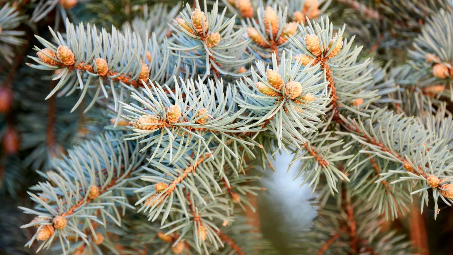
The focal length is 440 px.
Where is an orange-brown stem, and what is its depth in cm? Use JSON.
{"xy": [108, 74], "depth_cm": 20.9}
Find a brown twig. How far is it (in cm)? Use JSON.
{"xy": [51, 118], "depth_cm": 33.8}
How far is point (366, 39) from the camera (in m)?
0.313
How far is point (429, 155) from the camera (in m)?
0.196
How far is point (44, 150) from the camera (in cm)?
32.9
